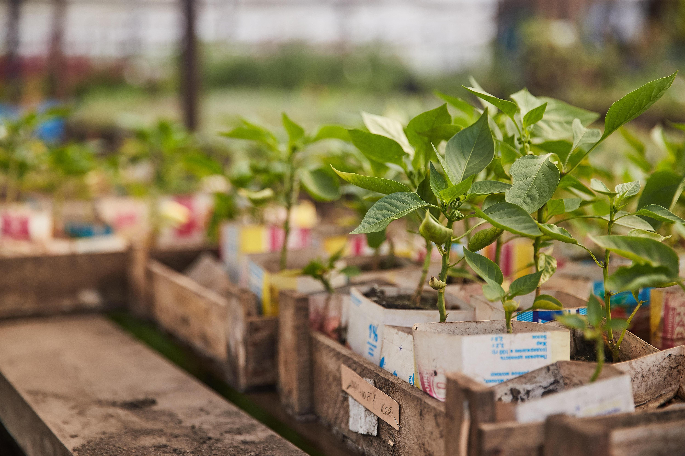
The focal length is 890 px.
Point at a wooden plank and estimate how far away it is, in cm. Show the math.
Location: (294, 353)
Edges: (291, 290), (296, 415)
Size in pixels = sqrt((296 - 291)^2 + (415 - 290)^2) = 125 px
Real size ≈ 9.6 cm
Depth = focal length * real size / size in pixels = 890 * 9.6 / 125 = 68.4 cm
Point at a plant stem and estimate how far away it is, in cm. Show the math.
Location: (444, 273)
Edges: (440, 321), (450, 219)
Size in pixels = sqrt((450 - 440)^2 + (321 - 219)^2) = 102 px
Real size ≈ 6.4 cm
Depth = focal length * real size / size in pixels = 890 * 6.4 / 102 = 55.8 cm
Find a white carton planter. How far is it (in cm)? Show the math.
Location: (484, 351)
Edges: (414, 358), (569, 343)
Size in pixels = sqrt((569 - 414)^2 + (358 - 343)^2) = 156 px
Real size ≈ 9.2 cm
Depth = focal length * real size / size in pixels = 890 * 9.2 / 156 = 52.5 cm
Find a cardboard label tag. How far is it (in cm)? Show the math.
Location: (370, 396)
Edges: (340, 371), (399, 421)
Size in pixels = sqrt((399 - 340)^2 + (421 - 371)^2) = 77 px
Real size ≈ 5.1 cm
Depth = focal length * real size / size in pixels = 890 * 5.1 / 77 = 58.9 cm
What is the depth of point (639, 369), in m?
0.55
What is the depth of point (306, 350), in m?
0.67
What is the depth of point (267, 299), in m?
0.75
